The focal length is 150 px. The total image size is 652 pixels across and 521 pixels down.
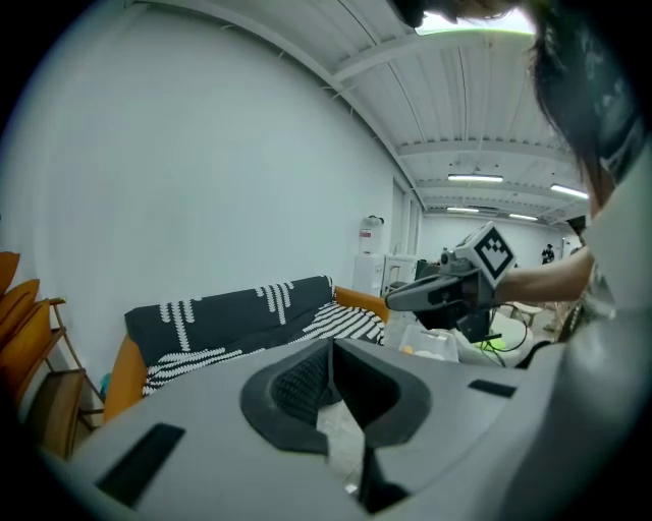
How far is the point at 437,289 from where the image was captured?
0.570ft

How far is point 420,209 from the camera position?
516.4 cm

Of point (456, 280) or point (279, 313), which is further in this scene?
point (279, 313)

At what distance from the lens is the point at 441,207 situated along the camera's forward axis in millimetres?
4810

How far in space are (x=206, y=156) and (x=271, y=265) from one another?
32.96 inches

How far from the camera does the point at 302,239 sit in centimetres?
129.3

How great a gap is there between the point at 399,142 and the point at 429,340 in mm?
3128

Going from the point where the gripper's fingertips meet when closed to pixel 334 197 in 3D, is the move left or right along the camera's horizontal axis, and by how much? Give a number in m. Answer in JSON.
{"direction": "right", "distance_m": 0.068}

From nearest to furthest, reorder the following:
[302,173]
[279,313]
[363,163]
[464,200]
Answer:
[279,313] → [302,173] → [363,163] → [464,200]

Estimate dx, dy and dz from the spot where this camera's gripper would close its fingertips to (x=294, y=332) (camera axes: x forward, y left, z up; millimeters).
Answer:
(853, 224, -416)

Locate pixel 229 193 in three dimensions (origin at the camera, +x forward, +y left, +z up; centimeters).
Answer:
(80.9, 60.1, 42.3)

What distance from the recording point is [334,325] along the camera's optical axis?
1.095m

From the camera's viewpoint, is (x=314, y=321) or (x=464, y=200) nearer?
(x=314, y=321)

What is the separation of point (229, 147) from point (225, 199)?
0.350 meters

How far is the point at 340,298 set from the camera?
1.488 meters

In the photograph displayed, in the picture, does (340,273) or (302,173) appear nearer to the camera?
(302,173)

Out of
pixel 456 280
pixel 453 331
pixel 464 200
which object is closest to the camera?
pixel 456 280

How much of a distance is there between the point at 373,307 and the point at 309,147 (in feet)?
5.043

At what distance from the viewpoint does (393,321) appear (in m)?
1.893

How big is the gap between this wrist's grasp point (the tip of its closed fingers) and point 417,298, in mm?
134

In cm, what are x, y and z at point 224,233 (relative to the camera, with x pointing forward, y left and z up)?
(82.9, 62.6, 17.6)

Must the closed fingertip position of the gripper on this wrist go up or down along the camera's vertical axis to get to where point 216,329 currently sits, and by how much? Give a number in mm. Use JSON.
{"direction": "down", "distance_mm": 342}

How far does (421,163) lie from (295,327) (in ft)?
12.872

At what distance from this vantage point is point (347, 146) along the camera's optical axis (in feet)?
5.163

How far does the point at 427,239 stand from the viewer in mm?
5305

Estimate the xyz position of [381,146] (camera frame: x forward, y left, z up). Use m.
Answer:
(2.237, -0.949, 2.046)

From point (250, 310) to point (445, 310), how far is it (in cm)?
103.4
